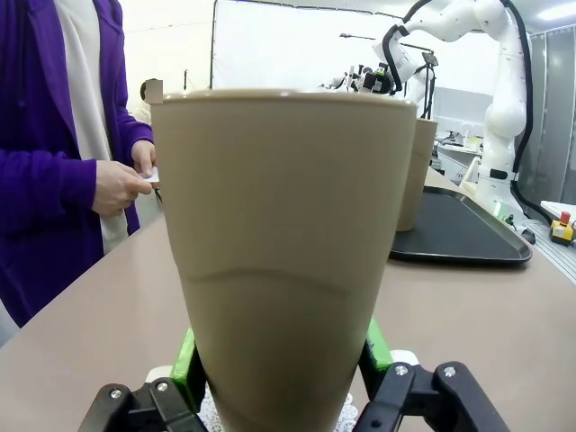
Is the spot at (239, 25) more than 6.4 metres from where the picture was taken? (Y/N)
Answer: N.
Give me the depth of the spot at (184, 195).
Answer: The spot at (184, 195) sits about 7 centimetres away.
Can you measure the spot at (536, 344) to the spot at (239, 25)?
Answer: Best guess: 386 centimetres.
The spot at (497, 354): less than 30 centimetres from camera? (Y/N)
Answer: Y.
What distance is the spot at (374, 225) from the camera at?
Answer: About 7 centimetres.
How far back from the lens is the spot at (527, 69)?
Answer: Approximately 65 centimetres.
